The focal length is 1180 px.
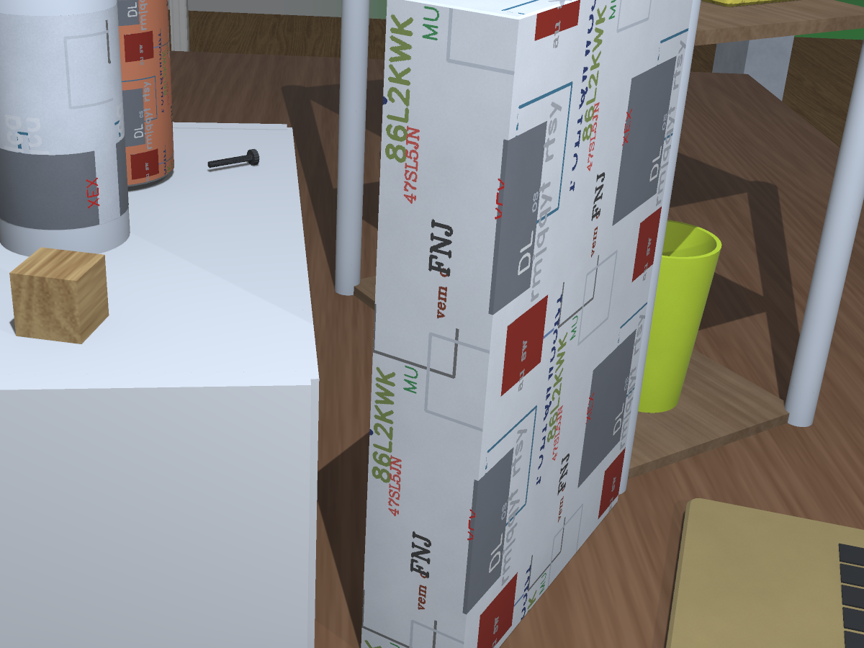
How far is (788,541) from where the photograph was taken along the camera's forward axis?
2.143 ft

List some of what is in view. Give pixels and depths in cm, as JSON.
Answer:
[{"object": "bolt", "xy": [249, 158], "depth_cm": 70.9}]

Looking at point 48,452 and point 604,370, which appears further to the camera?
point 604,370

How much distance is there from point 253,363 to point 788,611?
306 millimetres

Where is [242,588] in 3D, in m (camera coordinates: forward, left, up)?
(0.511, 0.082, -0.114)

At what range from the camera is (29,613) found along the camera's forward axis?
50.2 centimetres

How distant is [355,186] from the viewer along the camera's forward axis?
0.902 meters

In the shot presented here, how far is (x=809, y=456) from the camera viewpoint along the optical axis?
759 mm

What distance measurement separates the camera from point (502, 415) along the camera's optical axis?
1.637ft

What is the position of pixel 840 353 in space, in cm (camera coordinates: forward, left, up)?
(89.8, -31.0, -2.2)

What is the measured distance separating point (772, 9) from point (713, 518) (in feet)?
0.951

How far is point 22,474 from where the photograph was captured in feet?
1.548

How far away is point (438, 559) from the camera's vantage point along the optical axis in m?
0.522

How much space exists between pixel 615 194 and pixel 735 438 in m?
0.280

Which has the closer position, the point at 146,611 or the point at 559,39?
the point at 559,39

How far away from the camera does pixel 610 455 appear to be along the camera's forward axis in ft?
2.162

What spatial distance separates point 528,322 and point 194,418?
0.143m

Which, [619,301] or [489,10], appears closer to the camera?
[489,10]
